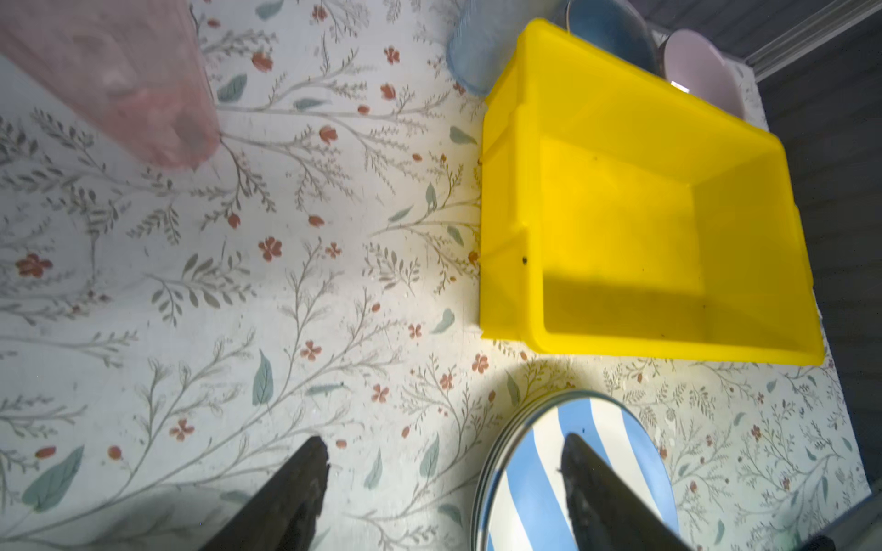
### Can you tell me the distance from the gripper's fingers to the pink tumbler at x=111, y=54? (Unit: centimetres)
20.1 centimetres

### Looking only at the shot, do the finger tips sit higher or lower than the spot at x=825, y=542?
higher

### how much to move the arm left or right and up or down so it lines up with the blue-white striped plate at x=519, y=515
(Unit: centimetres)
6.0 centimetres right and 16.8 centimetres down

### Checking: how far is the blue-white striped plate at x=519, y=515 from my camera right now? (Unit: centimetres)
23.3 centimetres

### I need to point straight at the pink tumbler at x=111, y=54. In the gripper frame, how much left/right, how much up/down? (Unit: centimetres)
13.9 centimetres left and 10.7 centimetres up

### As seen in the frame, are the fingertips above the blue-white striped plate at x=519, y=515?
yes

